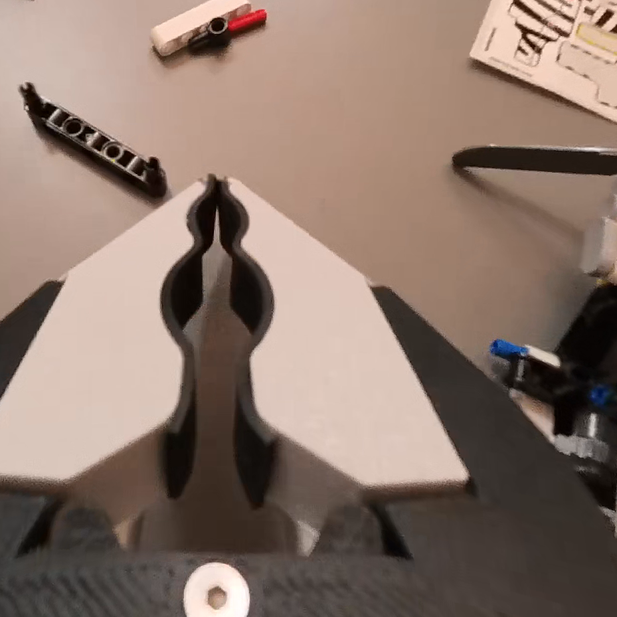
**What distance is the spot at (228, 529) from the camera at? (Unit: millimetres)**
148 millimetres.

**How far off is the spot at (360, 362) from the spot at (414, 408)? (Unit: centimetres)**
About 1.0 centimetres, straight-line.

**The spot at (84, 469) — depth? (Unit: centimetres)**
Roughly 6.5 centimetres from the viewpoint.

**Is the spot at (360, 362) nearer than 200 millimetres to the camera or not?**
yep

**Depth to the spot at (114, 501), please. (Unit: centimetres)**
Roughly 6.9 centimetres from the viewpoint.

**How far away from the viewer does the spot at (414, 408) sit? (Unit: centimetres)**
Estimated at 7.9 centimetres.

